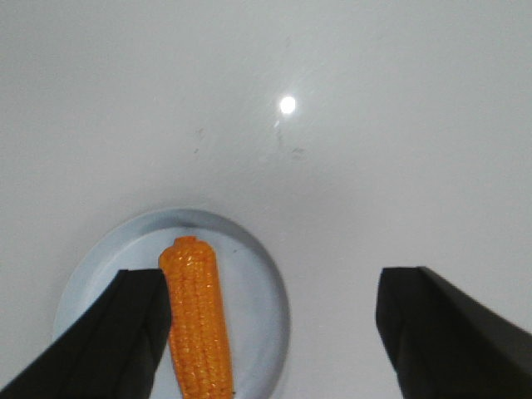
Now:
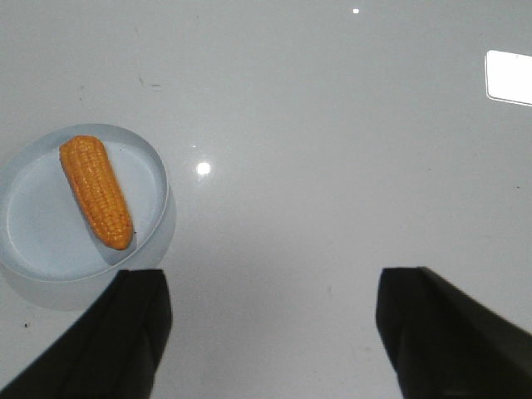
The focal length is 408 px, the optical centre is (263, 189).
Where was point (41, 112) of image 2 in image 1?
[141, 163]
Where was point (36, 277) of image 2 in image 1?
out of view
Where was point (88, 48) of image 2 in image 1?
[214, 70]
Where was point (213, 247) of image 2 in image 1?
out of view
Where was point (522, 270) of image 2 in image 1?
out of view
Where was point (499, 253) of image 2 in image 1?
out of view
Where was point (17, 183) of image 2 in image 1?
[96, 273]
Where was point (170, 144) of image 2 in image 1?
[302, 258]
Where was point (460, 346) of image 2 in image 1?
on the gripper
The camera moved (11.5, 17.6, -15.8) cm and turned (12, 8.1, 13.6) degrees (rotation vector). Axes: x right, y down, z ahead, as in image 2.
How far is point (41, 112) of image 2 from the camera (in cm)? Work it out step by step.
Match in image 1: (141, 163)
Lens distortion: small
With the camera's turn undone = (141, 163) rotated by (-12, -8.1, -13.6) degrees = (80, 288)
Disparity in y = 288 - 112 = 176 px
Pixels from centre = 288 - 189 = 99 px
Depth = (focal length * move down - pixels from centre * move ahead) / disparity = (408 * 17.6 - 99 * (-15.8)) / 176 = (7180.8 - (-1564.2)) / 176 = 8745 / 176 = 49.7 cm
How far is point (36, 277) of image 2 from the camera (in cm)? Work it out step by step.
Match in image 1: out of view, so can't triangulate
Depth ≈ 39.7 cm
